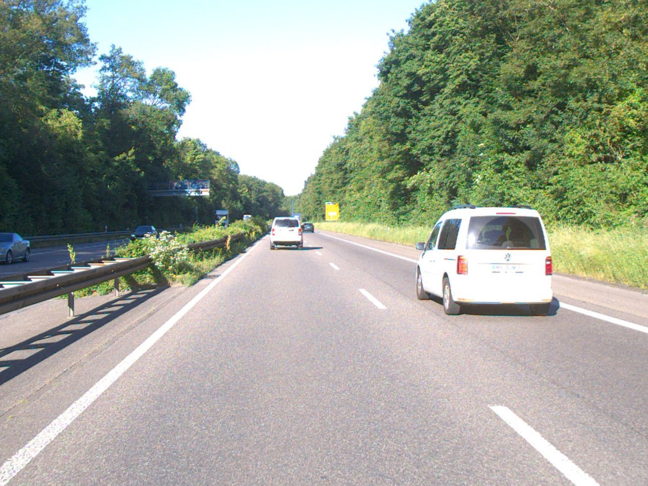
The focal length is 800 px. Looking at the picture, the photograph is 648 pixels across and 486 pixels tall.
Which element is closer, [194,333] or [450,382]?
[450,382]

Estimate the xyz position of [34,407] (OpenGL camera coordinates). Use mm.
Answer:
(-2371, -1281, -6501)

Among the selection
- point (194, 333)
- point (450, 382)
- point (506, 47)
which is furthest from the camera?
point (506, 47)

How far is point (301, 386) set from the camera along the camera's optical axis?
747 cm

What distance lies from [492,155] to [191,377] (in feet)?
136

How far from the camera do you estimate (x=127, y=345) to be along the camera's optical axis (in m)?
9.77

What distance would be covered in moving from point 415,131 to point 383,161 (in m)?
6.11

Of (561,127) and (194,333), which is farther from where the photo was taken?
(561,127)

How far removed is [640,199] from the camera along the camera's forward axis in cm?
3096

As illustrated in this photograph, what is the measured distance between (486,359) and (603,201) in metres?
23.4

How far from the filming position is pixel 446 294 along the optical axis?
46.6ft

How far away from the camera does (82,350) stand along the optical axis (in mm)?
9523

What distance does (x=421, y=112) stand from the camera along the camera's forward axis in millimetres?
64115

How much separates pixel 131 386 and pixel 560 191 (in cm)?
3156

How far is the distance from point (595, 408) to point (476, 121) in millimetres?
45066

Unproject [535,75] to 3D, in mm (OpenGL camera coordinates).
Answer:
(10622, 8013, -40412)

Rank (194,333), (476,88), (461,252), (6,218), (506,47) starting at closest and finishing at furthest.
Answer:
(194,333) → (461,252) → (506,47) → (6,218) → (476,88)

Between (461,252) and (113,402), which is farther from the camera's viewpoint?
(461,252)

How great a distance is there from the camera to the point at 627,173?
105 ft

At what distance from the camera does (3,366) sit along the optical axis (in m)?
8.88

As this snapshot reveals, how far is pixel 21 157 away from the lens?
2386 inches

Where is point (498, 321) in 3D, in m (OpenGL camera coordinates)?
(2.74, -1.18, -12.69)

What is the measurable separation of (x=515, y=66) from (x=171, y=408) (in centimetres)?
3570
